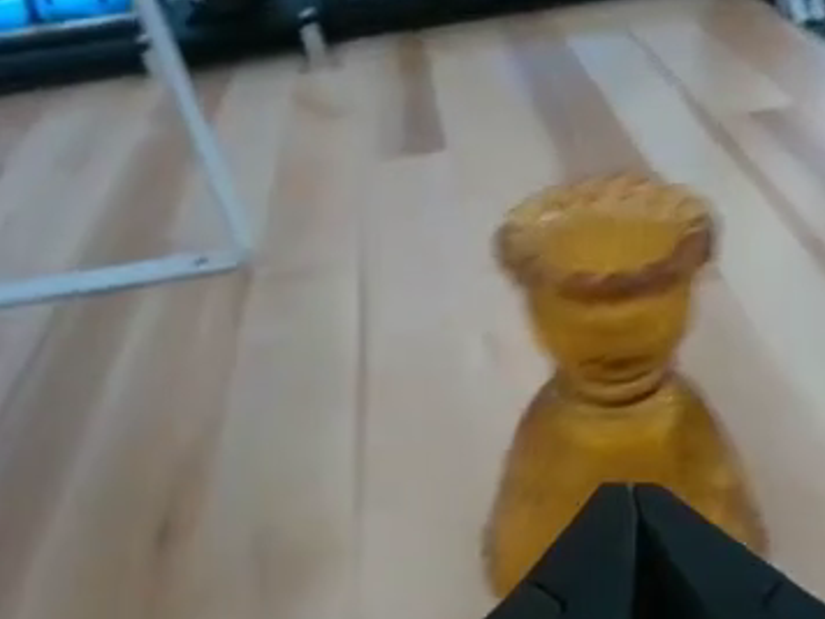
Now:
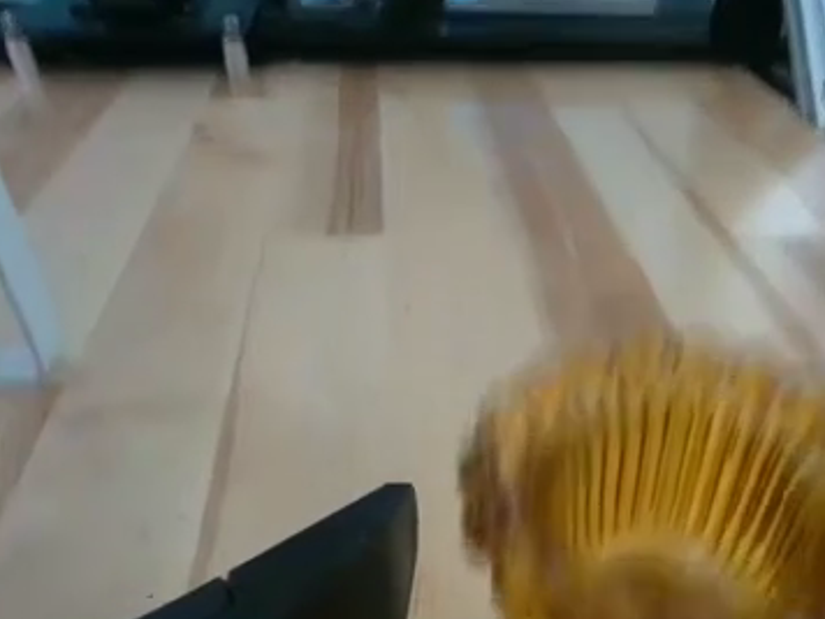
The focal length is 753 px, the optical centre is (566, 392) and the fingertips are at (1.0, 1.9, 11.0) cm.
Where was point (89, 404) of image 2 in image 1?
[273, 273]
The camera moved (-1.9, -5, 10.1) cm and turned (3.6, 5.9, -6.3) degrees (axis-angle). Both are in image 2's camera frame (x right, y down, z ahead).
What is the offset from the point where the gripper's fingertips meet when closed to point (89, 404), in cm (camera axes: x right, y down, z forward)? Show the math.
Match in image 1: (273, 273)
Lens distortion: small
Without the rotation = (273, 273) rotated by (-3.6, -5.9, 6.3) degrees = (196, 280)
Parallax in y = 280 - 404 = -124 px
Pixels from centre = 280 - 392 = -112 px
Depth = (focal length · move down - pixels from centre · move ahead) / parallax = (753 · (-5) - (-112) · 10.1) / (-124) = (-3765 - (-1131.2)) / (-124) = -2633.8 / (-124) = 21.2 cm
Right of the camera ≈ -13.6 cm
Down from the camera ≈ 0.3 cm
From the fingertips = (right, down, depth) - fingertips = (-13.6, 0.3, 21.2) - (1.0, 1.9, 11.0) = (-14.6, -1.6, 10.2) cm
Would the fingertips close on that exact spot? no
